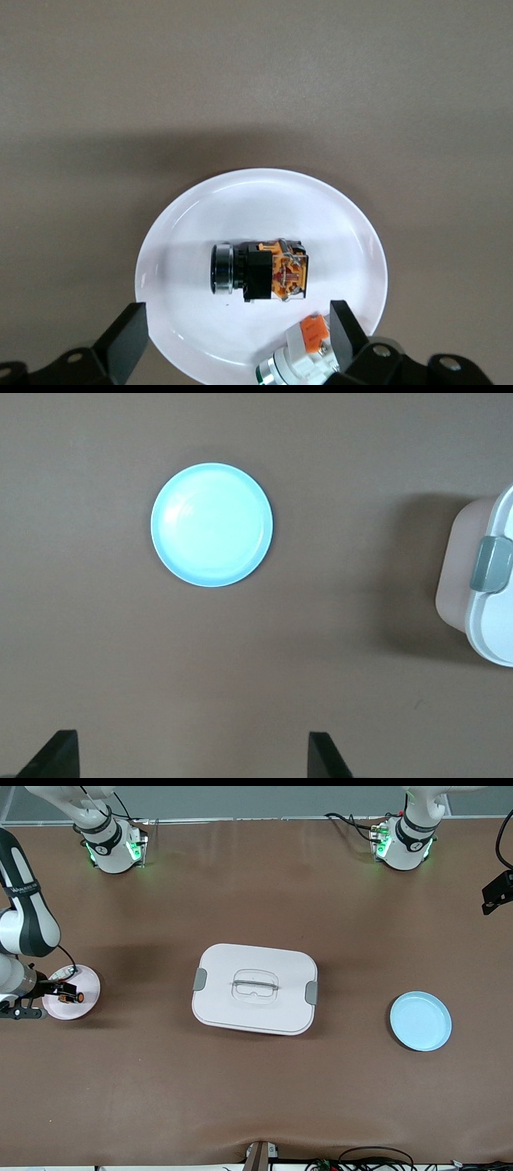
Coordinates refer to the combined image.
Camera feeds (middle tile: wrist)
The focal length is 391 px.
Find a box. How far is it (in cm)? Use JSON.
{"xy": [502, 586], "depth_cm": 45.2}
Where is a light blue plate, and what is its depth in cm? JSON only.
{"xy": [211, 525], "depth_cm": 60.0}
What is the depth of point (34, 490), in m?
0.611
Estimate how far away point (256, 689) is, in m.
0.654
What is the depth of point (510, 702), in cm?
63.7
